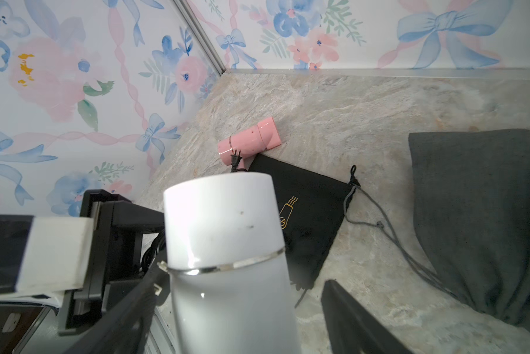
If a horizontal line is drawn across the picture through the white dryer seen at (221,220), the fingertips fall below it.
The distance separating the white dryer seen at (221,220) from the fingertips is 1.4in.
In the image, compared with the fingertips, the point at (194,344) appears lower.
